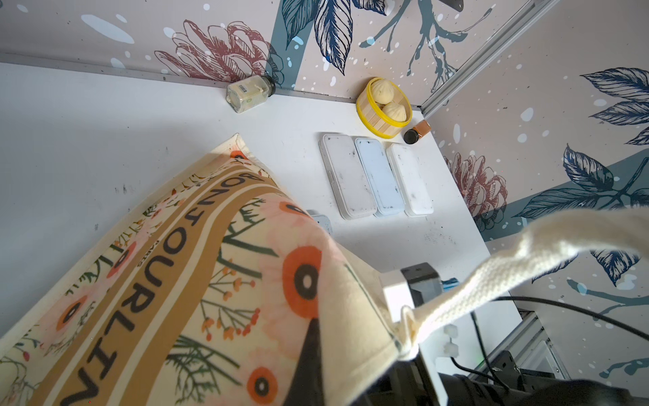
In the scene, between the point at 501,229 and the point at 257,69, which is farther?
the point at 501,229

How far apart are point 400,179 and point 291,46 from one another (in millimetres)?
409

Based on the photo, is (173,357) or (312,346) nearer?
(312,346)

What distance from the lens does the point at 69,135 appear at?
1.144ft

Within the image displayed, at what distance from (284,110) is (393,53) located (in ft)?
1.162

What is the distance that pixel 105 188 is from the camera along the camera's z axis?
13.53 inches

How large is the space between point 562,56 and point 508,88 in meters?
0.121

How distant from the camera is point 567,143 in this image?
0.594m

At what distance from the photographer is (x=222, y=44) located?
0.475 meters

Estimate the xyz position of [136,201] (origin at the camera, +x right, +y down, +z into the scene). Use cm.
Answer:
(-29.1, 0.4, 35.4)

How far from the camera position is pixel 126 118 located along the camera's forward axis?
39.5 centimetres

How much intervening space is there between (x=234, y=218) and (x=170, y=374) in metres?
0.094

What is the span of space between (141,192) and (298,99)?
0.403 meters

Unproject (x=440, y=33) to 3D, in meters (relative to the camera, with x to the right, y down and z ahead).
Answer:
(0.329, -0.432, 0.635)

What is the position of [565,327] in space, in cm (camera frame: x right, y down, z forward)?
(69.1, 34.3, 64.7)

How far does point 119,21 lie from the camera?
1.275 ft

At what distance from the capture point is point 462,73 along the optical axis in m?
0.783

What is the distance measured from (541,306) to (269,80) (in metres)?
0.977

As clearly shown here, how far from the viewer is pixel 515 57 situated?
671mm

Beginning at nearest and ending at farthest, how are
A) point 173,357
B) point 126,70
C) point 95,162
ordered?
point 173,357, point 95,162, point 126,70

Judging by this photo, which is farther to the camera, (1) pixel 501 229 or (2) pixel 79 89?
(1) pixel 501 229

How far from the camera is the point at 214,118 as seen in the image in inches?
18.42

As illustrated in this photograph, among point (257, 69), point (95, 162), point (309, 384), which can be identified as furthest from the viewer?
point (257, 69)
